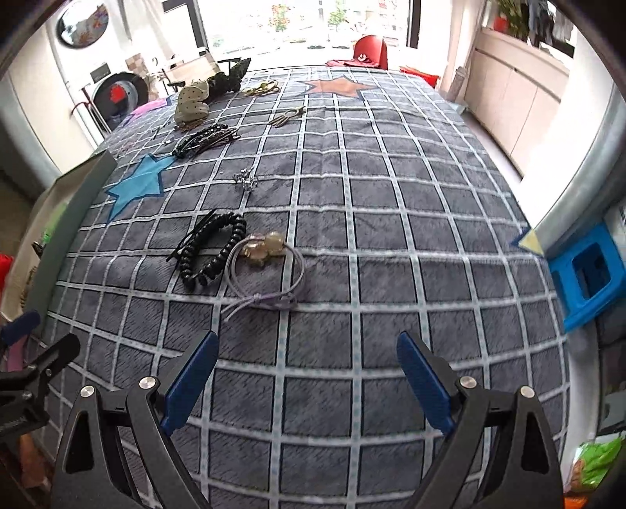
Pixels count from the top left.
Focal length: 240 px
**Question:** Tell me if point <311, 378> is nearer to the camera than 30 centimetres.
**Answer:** Yes

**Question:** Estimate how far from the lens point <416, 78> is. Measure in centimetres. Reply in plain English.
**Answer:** Point <416, 78> has a depth from the camera of 37 centimetres.

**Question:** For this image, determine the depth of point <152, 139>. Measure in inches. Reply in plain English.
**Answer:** The depth of point <152, 139> is 12 inches.

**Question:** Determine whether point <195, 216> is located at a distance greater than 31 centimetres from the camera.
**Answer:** No

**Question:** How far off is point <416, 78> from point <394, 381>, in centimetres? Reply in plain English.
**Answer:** The vector from point <394, 381> to point <416, 78> has a length of 58 centimetres.

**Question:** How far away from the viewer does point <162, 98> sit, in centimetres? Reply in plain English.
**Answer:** Point <162, 98> has a depth from the camera of 44 centimetres.

